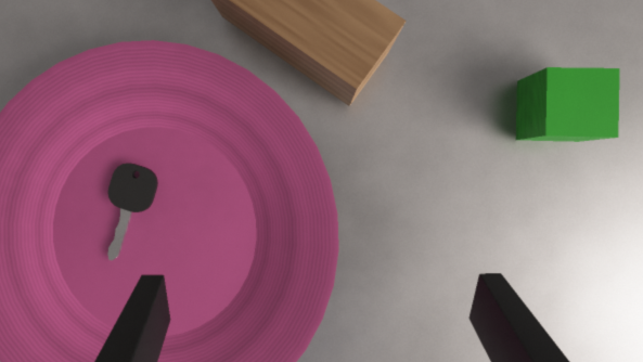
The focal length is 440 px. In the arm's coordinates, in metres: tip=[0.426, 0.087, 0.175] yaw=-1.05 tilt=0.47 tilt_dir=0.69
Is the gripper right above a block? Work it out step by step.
Block: pixel (298, 8)
Going straight down, the gripper lands at: (321, 243)
Gap right in the picture ≈ -0.009 m
Gap up in the picture ≈ 0.101 m
Picture right, in the arm's axes = (cos(yaw), sin(yaw)) = (cos(-1.05), sin(-1.05)) = (0.498, -0.867)
Picture up, in the arm's axes = (-sin(yaw), cos(yaw)) = (0.867, 0.498)
Move = gap right × picture right + gap up × picture up = -0.009 × (0.498, -0.867) + 0.101 × (0.867, 0.498) = (0.083, 0.058) m
New position = tip + move = (0.426, 0.087) + (0.083, 0.058) = (0.509, 0.145) m
Length of the move = √(0.083² + 0.058²) = 0.101 m
Lined up (within 0.02 m)? 0.101 ≥ 0.02, so no
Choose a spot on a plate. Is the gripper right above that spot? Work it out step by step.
Plate: pixel (198, 230)
Going straight down, the gripper lands at: (321, 243)
Gap right in the picture ≈ -0.063 m
Gap up in the picture ≈ 0.004 m
Picture right, in the arm's axes = (cos(yaw), sin(yaw)) = (cos(-1.05), sin(-1.05)) = (0.498, -0.867)
Picture up, in the arm's axes = (-sin(yaw), cos(yaw)) = (0.867, 0.498)
Move = gap right × picture right + gap up × picture up = -0.063 × (0.498, -0.867) + 0.004 × (0.867, 0.498) = (-0.028, 0.057) m
New position = tip + move = (0.426, 0.087) + (-0.028, 0.057) = (0.398, 0.144) m
Length of the move = √((-0.028)² + 0.057²) = 0.064 m
Lined up (within 0.02 m)? 0.064 ≥ 0.02, so no
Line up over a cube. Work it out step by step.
Cube: pixel (568, 104)
Going straight down, the gripper lands at: (321, 243)
Gap right in the picture ≈ 0.105 m
Gap up in the picture ≈ 0.063 m
Picture right, in the arm's axes = (cos(yaw), sin(yaw)) = (cos(-1.05), sin(-1.05)) = (0.498, -0.867)
Picture up, in the arm's axes = (-sin(yaw), cos(yaw)) = (0.867, 0.498)
Move = gap right × picture right + gap up × picture up = 0.105 × (0.498, -0.867) + 0.063 × (0.867, 0.498) = (0.107, -0.060) m
New position = tip + move = (0.426, 0.087) + (0.107, -0.060) = (0.533, 0.027) m
Length of the move = √(0.107² + (-0.060)²) = 0.123 m
Lined up already (within 0.02 m)? 0.123 ≥ 0.02, so no
